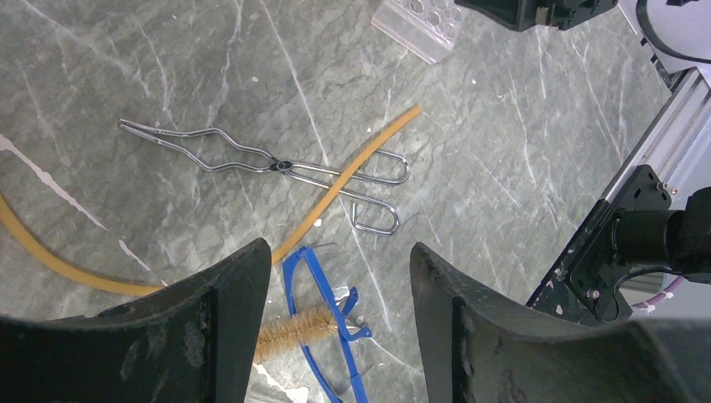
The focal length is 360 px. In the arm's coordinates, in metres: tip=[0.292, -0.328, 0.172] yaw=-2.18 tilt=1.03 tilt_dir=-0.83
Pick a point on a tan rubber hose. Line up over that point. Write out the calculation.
Tan rubber hose: at (105, 285)
Going straight down, the gripper lands at: (281, 242)
Gap right in the picture ~ -0.124 m
Gap up in the picture ~ -0.032 m
Picture right, in the arm's axes = (cos(yaw), sin(yaw)) = (cos(-2.18), sin(-2.18)) = (-0.572, -0.820)
Picture up, in the arm's axes = (-sin(yaw), cos(yaw)) = (0.820, -0.572)
Move = gap right * picture right + gap up * picture up = -0.124 * (-0.572, -0.820) + (-0.032) * (0.820, -0.572) = (0.045, 0.120) m
New position = tip + move = (0.292, -0.328) + (0.045, 0.120) = (0.337, -0.208) m
Distance to move = sqrt(0.045**2 + 0.120**2) = 0.128 m
Lined up before the move (within 0.02 m)? 0.128 >= 0.02, so no
